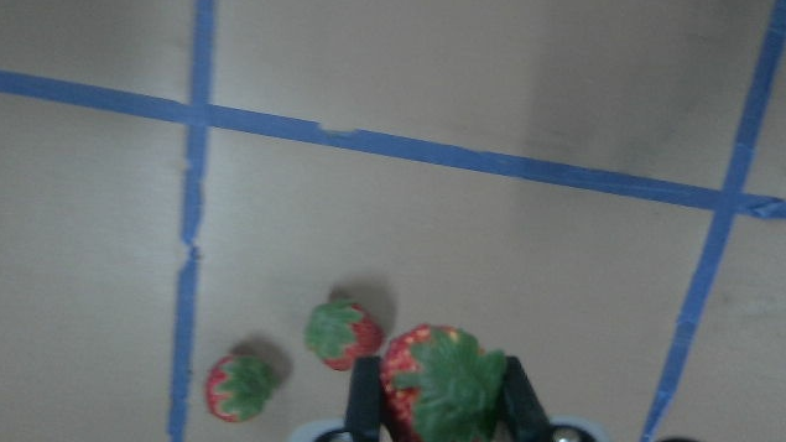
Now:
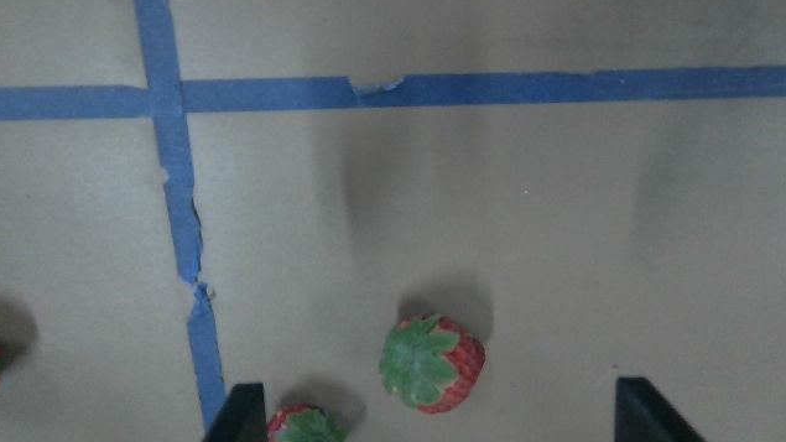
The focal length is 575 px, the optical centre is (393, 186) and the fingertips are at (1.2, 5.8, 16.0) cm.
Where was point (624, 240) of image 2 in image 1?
[495, 275]
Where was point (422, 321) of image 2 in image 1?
[341, 300]
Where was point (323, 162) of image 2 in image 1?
[293, 177]
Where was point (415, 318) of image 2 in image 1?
[337, 299]
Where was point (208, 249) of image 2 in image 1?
[204, 222]
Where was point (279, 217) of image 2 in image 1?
[257, 209]
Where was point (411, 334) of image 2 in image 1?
[330, 307]
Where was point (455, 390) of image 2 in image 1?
[353, 352]
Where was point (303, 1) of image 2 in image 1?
[298, 69]
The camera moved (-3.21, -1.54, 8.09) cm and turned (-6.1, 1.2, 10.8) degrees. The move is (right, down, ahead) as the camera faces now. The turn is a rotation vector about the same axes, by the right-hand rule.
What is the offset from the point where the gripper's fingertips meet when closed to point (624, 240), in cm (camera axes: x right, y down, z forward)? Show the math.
Same point in image 1: (495, 275)
Lens distortion: small
With the camera's turn undone = (495, 275) rotated by (6.1, -1.2, -10.8) degrees = (491, 194)
Parallax in x = 491 - 624 = -133 px
Pixels from centre = 491 - 393 = 98 px
Depth = (focal length × move right - pixels from centre × move ahead) / parallax = (575 × (-3.21) - 98 × 8.09) / (-133) = (-1845.75 - 792.82) / (-133) = -2638.57 / (-133) = 19.8 cm
Right of the camera = (x - centre x) × depth / focal length = (624 - 393) × 19.8 / 575 = 8.0 cm
Down from the camera = (y - centre y) × depth / focal length = (240 - 186) × 19.8 / 575 = 1.9 cm
Offset = (right, down, depth) - fingertips = (8.0, 1.9, 19.8) - (1.2, 5.8, 16.0) = (6.8, -3.9, 3.8) cm
Between the fingers? no
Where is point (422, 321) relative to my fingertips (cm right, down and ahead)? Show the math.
Same point in image 1: (341, 300)
Lens distortion: small
With the camera's turn undone = (341, 300) rotated by (6.1, -1.2, -10.8) degrees = (346, 247)
Parallax in x = 346 - 422 = -76 px
Pixels from centre = 346 - 393 = -47 px
Depth = (focal length × move right - pixels from centre × move ahead) / parallax = (575 × (-3.21) - (-47) × 8.09) / (-76) = (-1845.75 - (-380.23)) / (-76) = -1465.52 / (-76) = 19.3 cm
Right of the camera = (x - centre x) × depth / focal length = (422 - 393) × 19.3 / 575 = 1.0 cm
Down from the camera = (y - centre y) × depth / focal length = (321 - 186) × 19.3 / 575 = 4.5 cm
Offset = (right, down, depth) - fingertips = (1.0, 4.5, 19.3) - (1.2, 5.8, 16.0) = (-0.2, -1.3, 3.3) cm
Between the fingers? no
